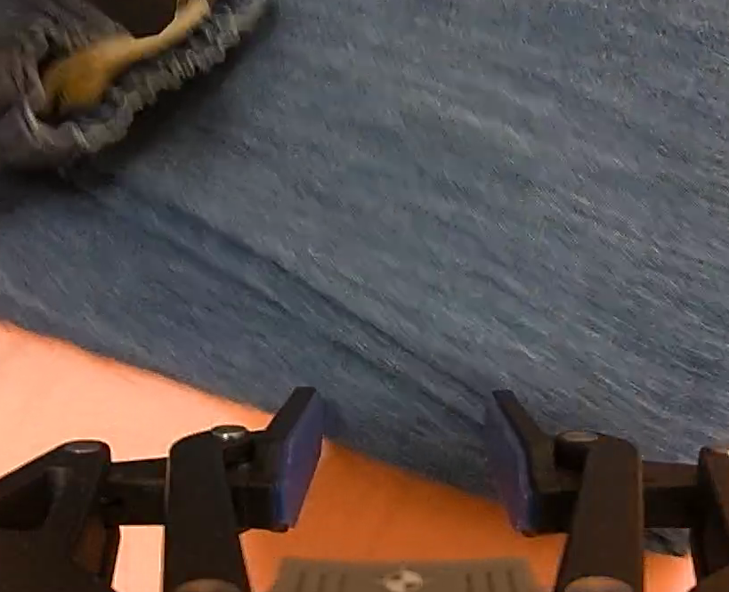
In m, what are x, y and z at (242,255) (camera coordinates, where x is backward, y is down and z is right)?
(-0.233, -0.014, -0.044)

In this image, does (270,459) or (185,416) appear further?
(185,416)

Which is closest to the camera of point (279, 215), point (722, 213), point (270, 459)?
point (270, 459)

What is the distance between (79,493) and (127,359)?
0.172 meters

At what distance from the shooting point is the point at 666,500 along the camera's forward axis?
8.6 cm

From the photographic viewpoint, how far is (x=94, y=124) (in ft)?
0.764

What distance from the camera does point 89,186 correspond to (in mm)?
258

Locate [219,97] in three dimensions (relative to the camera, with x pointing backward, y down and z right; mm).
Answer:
(-262, -81, -61)

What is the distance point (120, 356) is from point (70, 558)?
18.8 centimetres

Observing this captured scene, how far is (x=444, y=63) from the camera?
249 mm

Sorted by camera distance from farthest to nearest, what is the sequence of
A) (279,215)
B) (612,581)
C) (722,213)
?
(279,215) > (722,213) > (612,581)

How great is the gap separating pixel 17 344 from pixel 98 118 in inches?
4.23

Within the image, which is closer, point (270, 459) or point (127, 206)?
point (270, 459)

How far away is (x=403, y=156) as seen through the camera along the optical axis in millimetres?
235

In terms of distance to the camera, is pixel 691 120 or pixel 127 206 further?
pixel 127 206

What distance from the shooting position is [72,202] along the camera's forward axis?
0.258 m

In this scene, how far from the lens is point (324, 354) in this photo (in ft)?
0.714

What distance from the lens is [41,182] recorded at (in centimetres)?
26.2

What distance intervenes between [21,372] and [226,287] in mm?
109

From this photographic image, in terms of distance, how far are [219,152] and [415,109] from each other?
0.078 m

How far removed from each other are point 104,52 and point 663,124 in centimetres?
20.9

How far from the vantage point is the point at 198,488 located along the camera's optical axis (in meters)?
0.082

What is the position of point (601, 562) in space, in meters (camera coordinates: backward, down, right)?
(-0.064, 0.029, 0.025)
